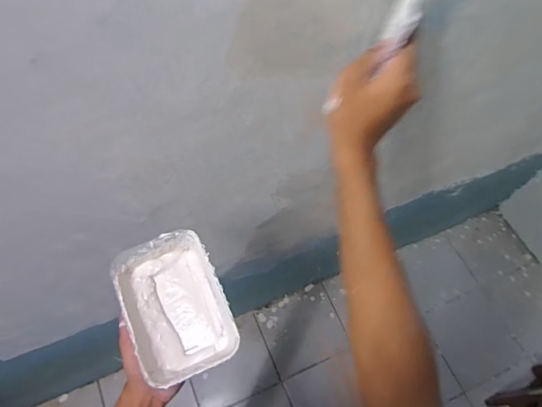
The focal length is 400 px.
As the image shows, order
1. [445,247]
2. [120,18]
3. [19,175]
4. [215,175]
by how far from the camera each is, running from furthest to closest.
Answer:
1. [445,247]
2. [215,175]
3. [19,175]
4. [120,18]

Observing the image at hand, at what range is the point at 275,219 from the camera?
34.07 inches

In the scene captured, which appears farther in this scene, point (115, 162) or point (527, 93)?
point (527, 93)

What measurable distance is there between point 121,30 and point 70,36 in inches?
1.64

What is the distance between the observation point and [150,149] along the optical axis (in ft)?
1.642

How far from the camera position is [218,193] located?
0.661 m

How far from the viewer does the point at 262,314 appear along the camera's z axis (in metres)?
1.438

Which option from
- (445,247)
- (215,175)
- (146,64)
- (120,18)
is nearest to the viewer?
(120,18)

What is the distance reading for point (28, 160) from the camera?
16.55 inches

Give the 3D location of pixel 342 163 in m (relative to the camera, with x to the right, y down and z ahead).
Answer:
(0.068, -0.037, 0.384)

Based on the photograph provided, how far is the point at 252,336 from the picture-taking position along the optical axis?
1.413 meters

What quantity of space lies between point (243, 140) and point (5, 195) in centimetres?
28.7

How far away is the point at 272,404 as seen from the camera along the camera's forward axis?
1.323m

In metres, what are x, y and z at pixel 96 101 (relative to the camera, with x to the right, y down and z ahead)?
(-0.172, -0.101, 0.400)

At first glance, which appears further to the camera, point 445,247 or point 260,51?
point 445,247

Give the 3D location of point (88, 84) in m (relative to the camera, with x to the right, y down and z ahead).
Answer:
(-0.173, -0.112, 0.382)

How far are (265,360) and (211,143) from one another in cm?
104.3

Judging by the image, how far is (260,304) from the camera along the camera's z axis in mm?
1459

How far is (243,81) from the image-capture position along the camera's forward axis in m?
0.460

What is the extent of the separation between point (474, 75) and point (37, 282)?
30.87 inches

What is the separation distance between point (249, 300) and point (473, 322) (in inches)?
33.06

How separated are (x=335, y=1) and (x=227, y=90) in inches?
5.85

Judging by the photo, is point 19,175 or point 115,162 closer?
point 19,175
